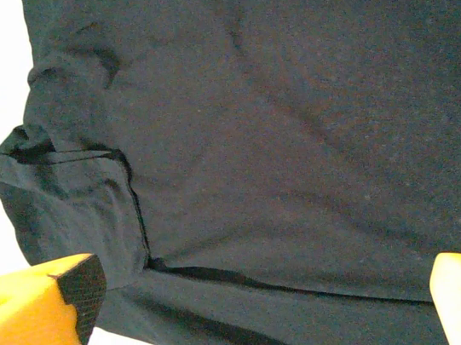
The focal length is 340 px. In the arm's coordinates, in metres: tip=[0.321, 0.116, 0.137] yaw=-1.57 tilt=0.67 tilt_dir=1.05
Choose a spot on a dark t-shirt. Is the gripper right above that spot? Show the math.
Dark t-shirt: pixel (270, 123)
Where the gripper would land: (386, 179)
Error right in the image ≈ -0.080 m
Error up in the image ≈ 0.030 m
Image right, in the arm's axes = (cos(yaw), sin(yaw)) = (cos(-1.57), sin(-1.57)) = (0.001, -1.000)
Image up, in the arm's axes = (-sin(yaw), cos(yaw)) = (1.000, 0.001)
Move = error right × image right + error up × image up = -0.080 × (0.001, -1.000) + 0.030 × (1.000, 0.001) = (0.030, 0.080) m
New position = tip + move = (0.321, 0.116) + (0.030, 0.080) = (0.351, 0.196) m
Distance to move = √(0.030² + 0.080²) = 0.085 m
Lined up (within 0.02 m)? 0.085 ≥ 0.02, so no
